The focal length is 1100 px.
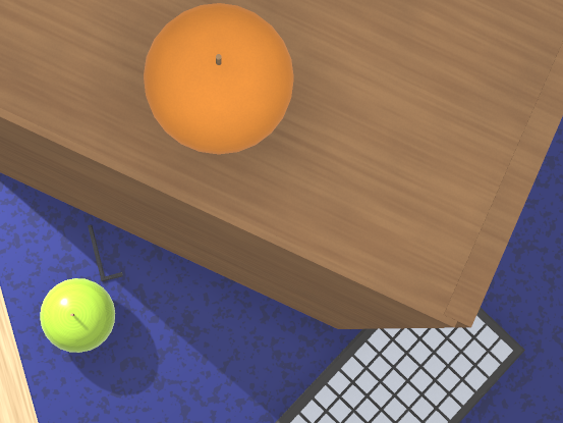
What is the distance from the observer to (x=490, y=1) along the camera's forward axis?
0.56 m

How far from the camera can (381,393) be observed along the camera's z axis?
3.515ft

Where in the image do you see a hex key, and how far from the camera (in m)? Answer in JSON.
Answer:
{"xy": [99, 259], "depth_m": 1.084}

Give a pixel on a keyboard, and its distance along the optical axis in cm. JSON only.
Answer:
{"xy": [370, 418], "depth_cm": 106.8}

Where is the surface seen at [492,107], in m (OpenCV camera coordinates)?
(0.106, -0.052, 0.555)

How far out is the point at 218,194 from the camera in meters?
0.54

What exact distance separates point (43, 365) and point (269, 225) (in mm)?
594

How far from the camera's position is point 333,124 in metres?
0.55

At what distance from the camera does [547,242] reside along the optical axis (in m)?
1.11

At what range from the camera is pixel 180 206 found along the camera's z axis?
57.2 cm

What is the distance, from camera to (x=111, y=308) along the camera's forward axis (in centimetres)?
104.1

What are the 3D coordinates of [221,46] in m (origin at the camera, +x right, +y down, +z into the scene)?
(-0.027, -0.073, 0.486)

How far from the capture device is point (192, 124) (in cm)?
49.3
